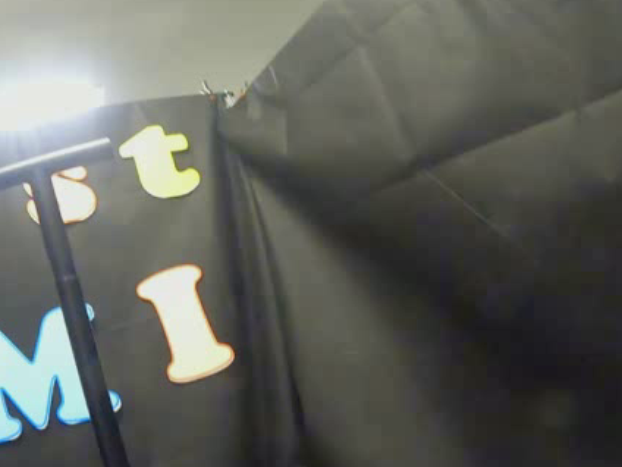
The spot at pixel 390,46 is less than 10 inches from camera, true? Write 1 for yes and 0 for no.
0
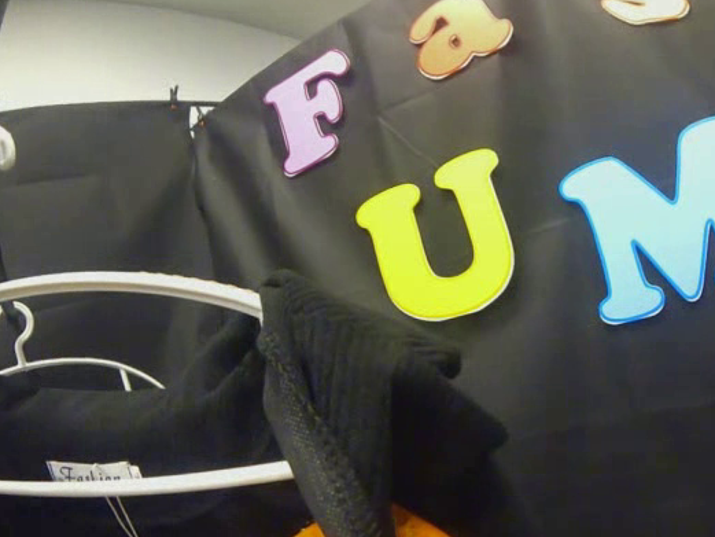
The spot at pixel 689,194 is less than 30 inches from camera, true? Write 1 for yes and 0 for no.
1
